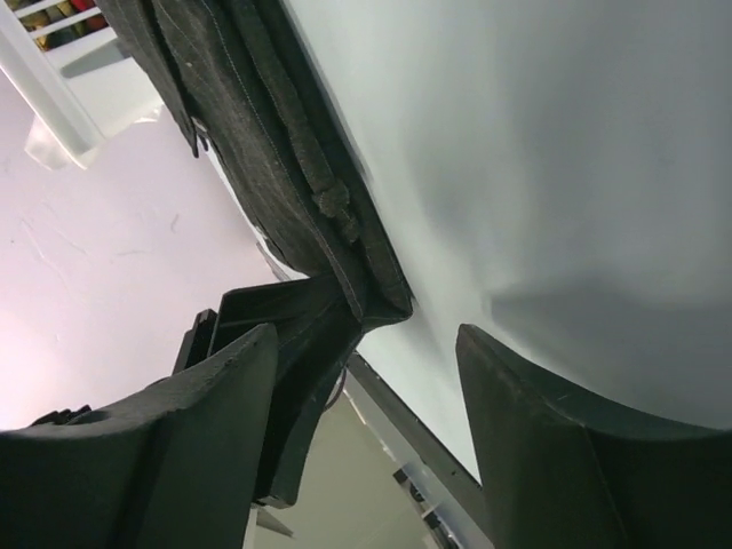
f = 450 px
Please report how much more distance separates the camera from the surface at 246,469 than from the surface at 643,221. [inches] A rough figure will do. roughly 1 in
distance camera the surface at 40,57
[inches] A rough figure will do. roughly 18 in
How far would I have to move to get from the surface at 56,122 to the surface at 414,293 in a straight line? [inches] A rough figure will do. roughly 18 in
